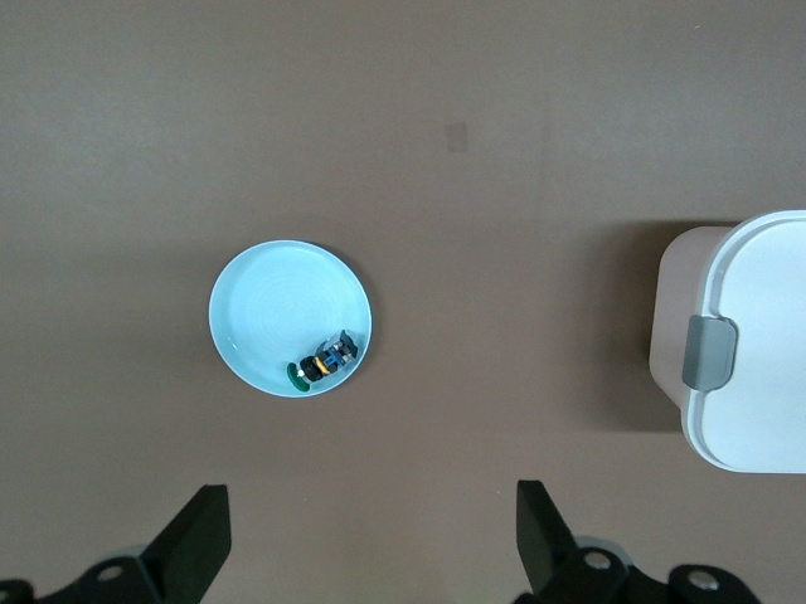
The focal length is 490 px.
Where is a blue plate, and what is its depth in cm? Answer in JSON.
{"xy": [258, 302], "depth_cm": 56.3}
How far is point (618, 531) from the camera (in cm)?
62.3
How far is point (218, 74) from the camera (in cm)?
51.0
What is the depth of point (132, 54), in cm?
50.7
